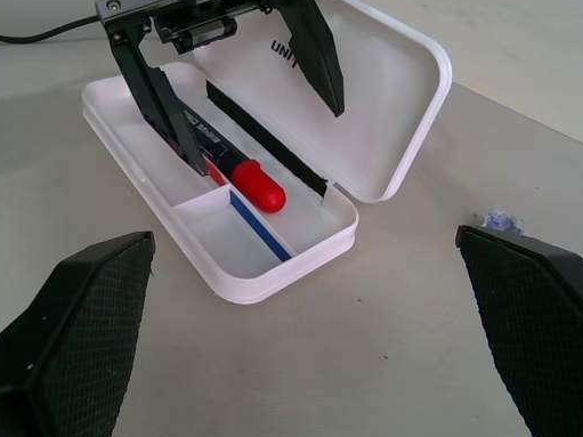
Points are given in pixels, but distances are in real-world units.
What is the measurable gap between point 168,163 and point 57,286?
218mm

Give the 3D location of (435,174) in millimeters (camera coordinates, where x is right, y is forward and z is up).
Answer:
(94, 298, 29)

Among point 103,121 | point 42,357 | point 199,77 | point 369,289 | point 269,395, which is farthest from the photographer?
point 199,77

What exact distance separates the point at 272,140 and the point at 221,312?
0.117 metres

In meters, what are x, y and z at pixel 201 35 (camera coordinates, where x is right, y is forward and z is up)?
(-0.047, 0.229, 0.095)

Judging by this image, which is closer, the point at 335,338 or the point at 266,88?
the point at 335,338

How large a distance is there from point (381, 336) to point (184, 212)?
11.6cm

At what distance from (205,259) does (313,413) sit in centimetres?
8.2

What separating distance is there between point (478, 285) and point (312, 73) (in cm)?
17.5

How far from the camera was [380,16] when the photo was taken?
209mm

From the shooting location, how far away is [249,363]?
0.194 m

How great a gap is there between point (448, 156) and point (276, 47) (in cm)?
14.0

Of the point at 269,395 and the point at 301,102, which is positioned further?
the point at 301,102

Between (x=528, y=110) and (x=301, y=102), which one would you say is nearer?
(x=301, y=102)

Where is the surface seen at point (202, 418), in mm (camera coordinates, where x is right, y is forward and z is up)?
(-35, 176, -78)

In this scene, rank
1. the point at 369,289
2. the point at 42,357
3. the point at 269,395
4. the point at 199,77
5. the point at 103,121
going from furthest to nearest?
the point at 199,77 → the point at 103,121 → the point at 369,289 → the point at 269,395 → the point at 42,357

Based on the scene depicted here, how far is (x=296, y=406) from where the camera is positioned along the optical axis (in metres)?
0.183

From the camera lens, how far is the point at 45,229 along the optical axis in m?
0.233

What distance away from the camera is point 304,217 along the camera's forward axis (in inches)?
10.09

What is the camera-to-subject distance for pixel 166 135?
0.687 feet

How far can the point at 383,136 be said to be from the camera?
22.6 centimetres

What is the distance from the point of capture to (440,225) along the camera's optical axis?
10.44 inches

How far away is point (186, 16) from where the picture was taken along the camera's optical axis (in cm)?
21.7
